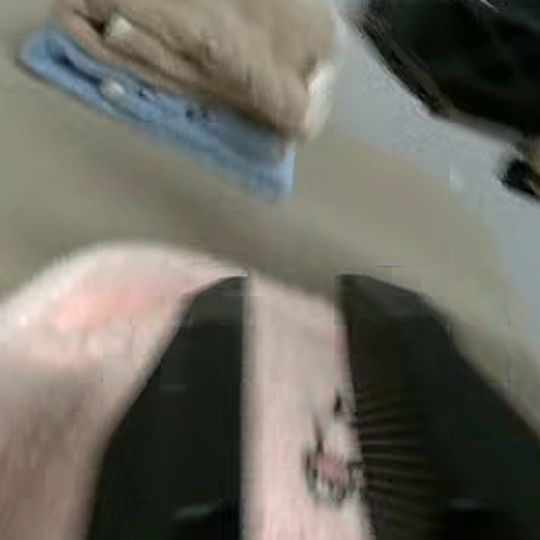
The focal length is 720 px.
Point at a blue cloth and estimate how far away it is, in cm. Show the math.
Location: (251, 156)
Opposite edges: (30, 39), (292, 177)
Span in the image = sqrt((292 - 30)^2 + (177 - 39)^2) = 296 px
Actual span: about 16.7 cm
Depth = focal length * actual span / span in the image = 720 * 16.7 / 296 = 40.6 cm
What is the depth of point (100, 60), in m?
0.386
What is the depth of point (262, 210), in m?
0.396
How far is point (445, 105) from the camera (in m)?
0.197
